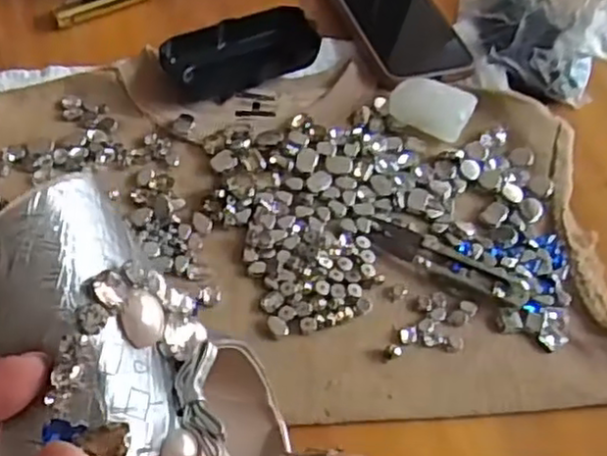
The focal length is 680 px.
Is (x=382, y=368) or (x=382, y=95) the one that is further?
(x=382, y=95)

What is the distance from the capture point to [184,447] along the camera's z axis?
196 mm

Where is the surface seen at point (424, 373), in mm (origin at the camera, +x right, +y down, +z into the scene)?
(68, 86, 406)

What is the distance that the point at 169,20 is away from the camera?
554mm

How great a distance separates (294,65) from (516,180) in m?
0.169

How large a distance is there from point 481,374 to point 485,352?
14 mm

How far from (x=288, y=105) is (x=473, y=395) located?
0.234 m

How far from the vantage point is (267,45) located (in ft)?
1.673

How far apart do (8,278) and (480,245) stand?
33.6 cm

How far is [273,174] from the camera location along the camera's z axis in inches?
18.22

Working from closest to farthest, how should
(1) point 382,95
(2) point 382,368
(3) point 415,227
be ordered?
(2) point 382,368, (3) point 415,227, (1) point 382,95

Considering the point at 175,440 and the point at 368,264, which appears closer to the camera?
the point at 175,440

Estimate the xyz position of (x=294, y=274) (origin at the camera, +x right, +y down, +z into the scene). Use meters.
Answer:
(-0.007, 0.030, 0.424)

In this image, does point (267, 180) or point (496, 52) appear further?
point (496, 52)

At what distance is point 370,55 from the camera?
53.6cm

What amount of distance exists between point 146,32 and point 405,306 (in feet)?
0.969

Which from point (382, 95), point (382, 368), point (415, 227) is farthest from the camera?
point (382, 95)

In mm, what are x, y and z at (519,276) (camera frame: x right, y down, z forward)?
(129, 33, 447)

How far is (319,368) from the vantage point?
1.304ft

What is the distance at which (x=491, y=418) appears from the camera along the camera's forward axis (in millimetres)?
396

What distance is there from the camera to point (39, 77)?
49.8cm

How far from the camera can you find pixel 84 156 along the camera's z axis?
44.9 centimetres

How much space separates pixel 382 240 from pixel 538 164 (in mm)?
124
